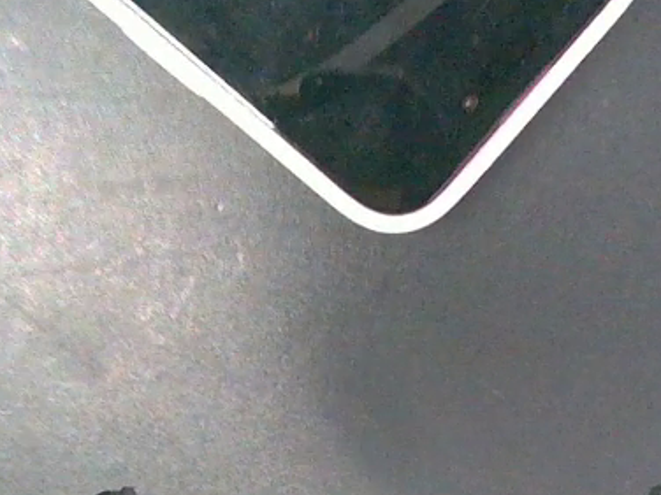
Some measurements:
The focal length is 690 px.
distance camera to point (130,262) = 142 mm.
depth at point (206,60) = 127 mm.
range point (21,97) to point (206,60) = 38 mm.
